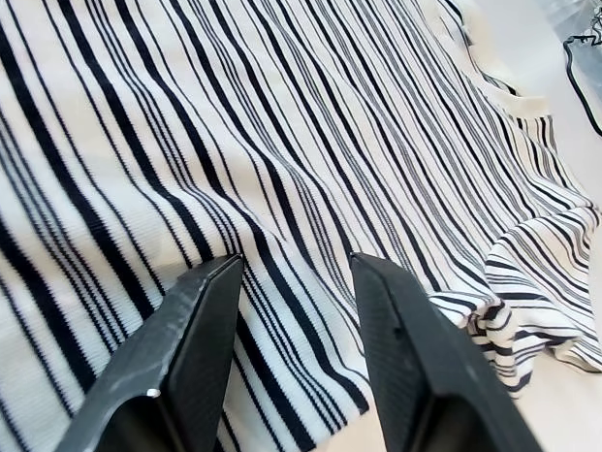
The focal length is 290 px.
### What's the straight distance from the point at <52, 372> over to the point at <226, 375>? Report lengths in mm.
40 mm.

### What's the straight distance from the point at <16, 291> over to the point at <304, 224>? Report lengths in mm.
88 mm.

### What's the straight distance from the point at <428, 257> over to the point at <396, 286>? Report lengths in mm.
96 mm.

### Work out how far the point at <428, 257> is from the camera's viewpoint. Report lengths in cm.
15.6 cm.

